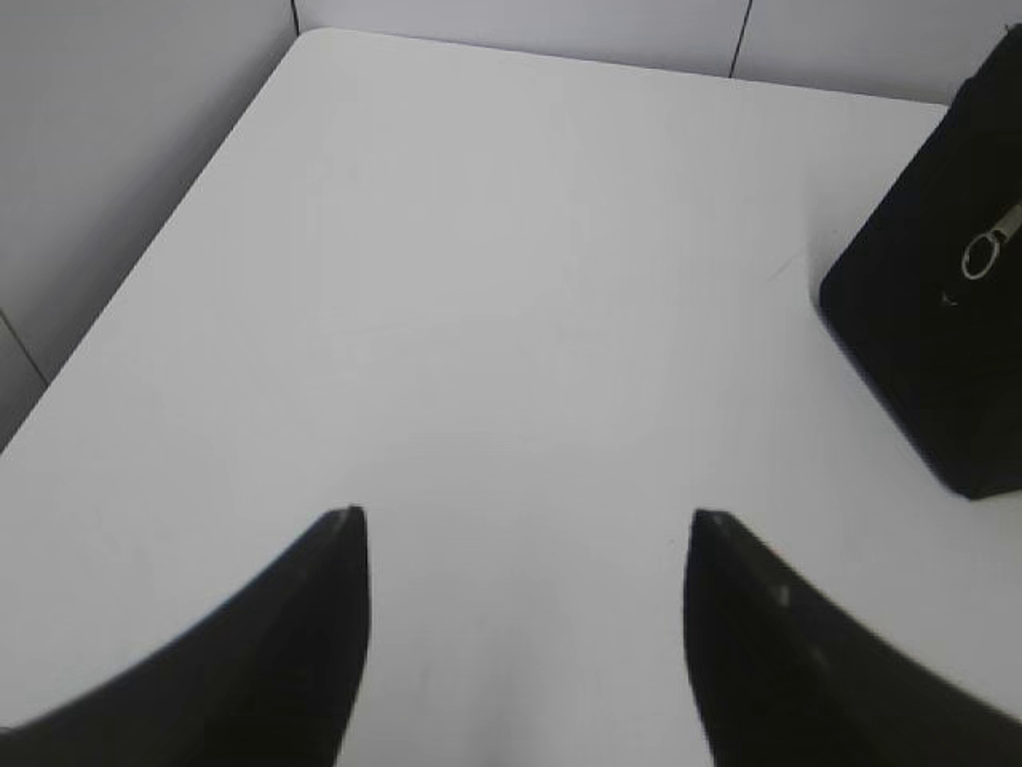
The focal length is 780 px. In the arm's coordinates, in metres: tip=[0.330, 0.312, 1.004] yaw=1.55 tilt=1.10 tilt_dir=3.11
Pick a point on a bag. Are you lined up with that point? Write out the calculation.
Bag: pixel (920, 299)
Spot straight below the gripper: below the picture
Gap right in the picture ≈ 0.215 m
Gap up in the picture ≈ 0.246 m
Picture right, in the arm's axes = (cos(yaw), sin(yaw)) = (cos(1.55), sin(1.55)) = (0.021, 1.000)
Picture up, in the arm's axes = (-sin(yaw), cos(yaw)) = (-1.000, 0.021)
Move = gap right × picture right + gap up × picture up = 0.215 × (0.021, 1.000) + 0.246 × (-1.000, 0.021) = (-0.241, 0.220) m
Target = tip + move = (0.330, 0.312) + (-0.241, 0.220) = (0.089, 0.532) m
Length of the move = √((-0.241)² + 0.220²) = 0.326 m
Lined up (within 0.02 m)? 0.326 ≥ 0.02, so no
